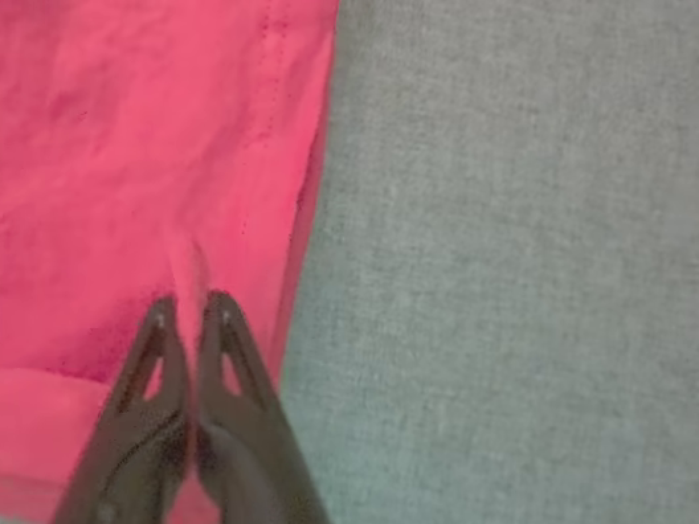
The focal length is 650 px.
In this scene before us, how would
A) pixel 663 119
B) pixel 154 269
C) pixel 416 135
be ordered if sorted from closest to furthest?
1. pixel 154 269
2. pixel 416 135
3. pixel 663 119

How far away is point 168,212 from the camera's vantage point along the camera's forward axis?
148mm

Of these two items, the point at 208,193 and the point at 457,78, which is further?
the point at 457,78

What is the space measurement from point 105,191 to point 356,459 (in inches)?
3.52

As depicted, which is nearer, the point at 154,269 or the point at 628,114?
the point at 154,269

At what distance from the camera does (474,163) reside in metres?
0.178

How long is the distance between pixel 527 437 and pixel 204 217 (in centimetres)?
9.7

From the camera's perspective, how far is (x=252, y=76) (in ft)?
0.509

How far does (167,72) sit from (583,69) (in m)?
0.109

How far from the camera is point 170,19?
0.498 ft

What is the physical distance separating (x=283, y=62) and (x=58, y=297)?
7.7cm

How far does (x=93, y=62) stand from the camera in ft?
0.481

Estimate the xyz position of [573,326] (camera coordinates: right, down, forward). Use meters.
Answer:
(0.054, 0.016, 0.181)

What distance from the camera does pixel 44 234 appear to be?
14.0 centimetres

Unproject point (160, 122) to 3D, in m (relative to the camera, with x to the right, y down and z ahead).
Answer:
(-0.044, -0.033, 0.149)

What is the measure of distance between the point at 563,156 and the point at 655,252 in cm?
3.4

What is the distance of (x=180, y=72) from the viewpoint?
5.97 inches

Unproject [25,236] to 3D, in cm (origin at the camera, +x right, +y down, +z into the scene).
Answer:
(-7.4, -0.6, 13.9)

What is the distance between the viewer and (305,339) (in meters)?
0.163

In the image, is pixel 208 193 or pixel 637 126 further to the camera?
pixel 637 126

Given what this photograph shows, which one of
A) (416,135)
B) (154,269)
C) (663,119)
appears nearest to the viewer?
(154,269)

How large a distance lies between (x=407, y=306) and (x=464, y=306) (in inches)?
0.56

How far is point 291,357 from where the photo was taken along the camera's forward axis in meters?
0.162
